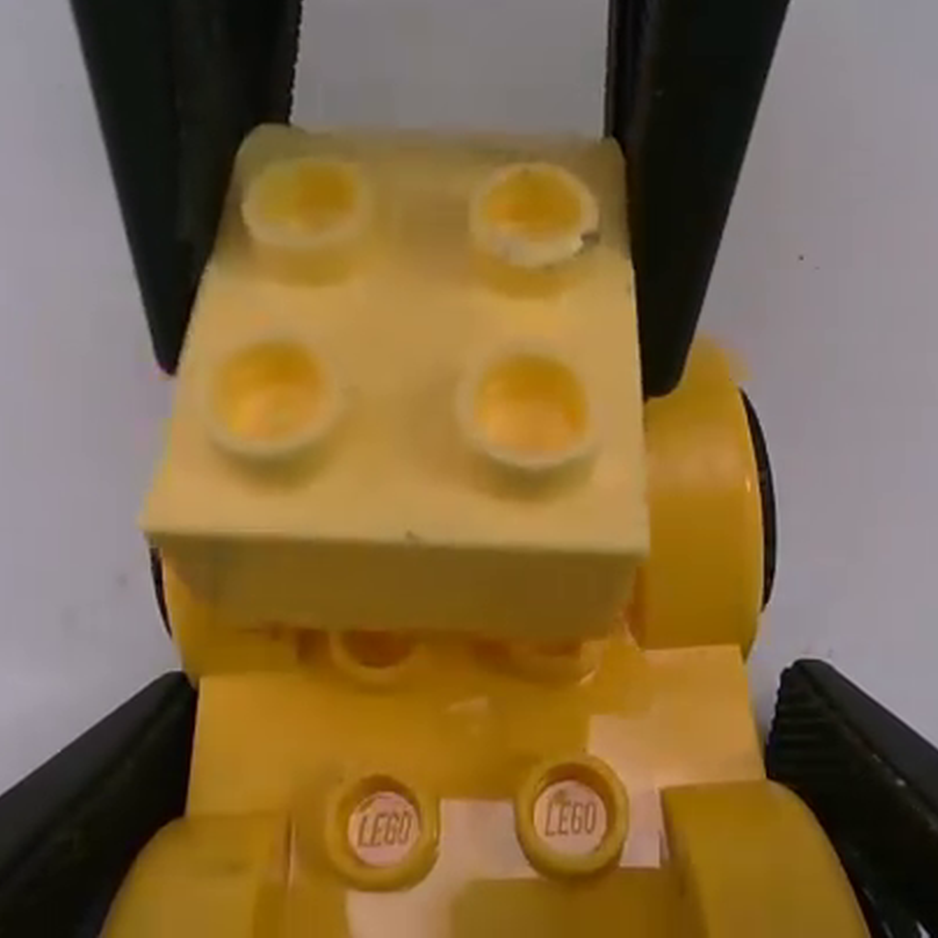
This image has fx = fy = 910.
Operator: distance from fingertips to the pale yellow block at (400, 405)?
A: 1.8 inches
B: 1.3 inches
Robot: A
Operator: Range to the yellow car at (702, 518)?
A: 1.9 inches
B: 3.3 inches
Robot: B
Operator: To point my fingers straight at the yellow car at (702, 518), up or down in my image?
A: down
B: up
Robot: B
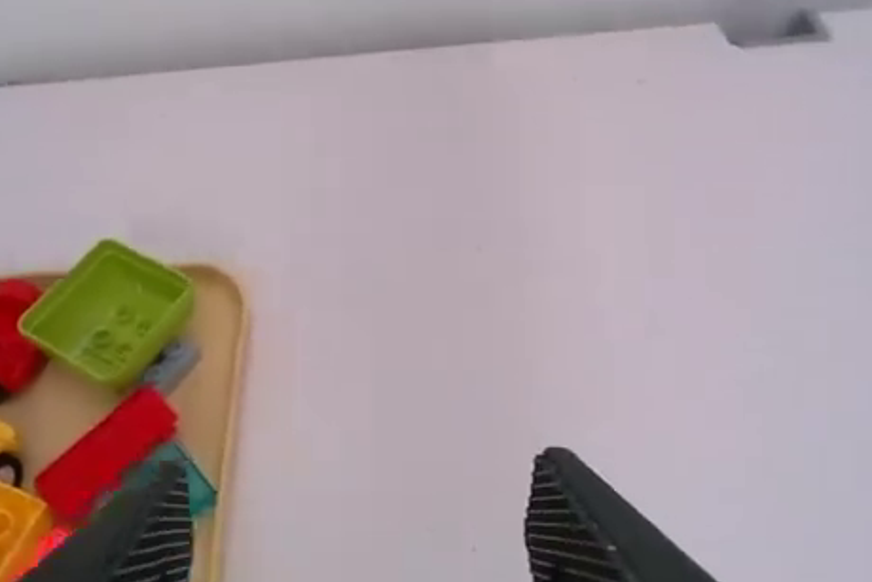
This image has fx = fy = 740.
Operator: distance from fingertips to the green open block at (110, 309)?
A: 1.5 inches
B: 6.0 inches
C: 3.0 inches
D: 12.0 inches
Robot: D
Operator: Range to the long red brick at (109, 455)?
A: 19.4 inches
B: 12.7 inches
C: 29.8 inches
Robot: B
